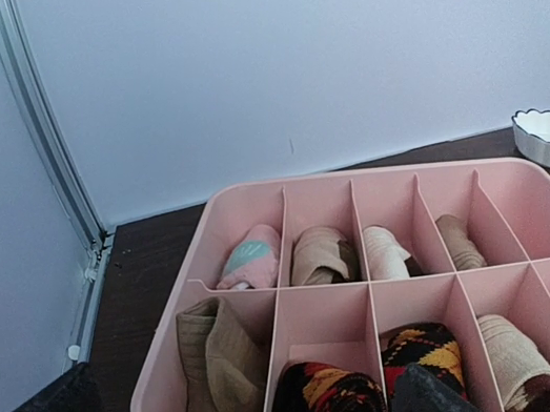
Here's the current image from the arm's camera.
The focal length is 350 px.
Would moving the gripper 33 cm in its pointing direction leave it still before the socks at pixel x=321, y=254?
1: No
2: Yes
1
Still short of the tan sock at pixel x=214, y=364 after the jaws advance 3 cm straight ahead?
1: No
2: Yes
2
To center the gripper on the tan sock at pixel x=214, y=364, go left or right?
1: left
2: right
1
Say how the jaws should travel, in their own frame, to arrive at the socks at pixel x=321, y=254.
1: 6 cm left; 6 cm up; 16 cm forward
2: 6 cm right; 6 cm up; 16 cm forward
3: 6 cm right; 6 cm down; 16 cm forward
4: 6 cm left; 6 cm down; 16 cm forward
3
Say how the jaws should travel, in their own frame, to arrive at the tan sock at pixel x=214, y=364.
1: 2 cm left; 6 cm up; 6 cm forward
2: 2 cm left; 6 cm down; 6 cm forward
2
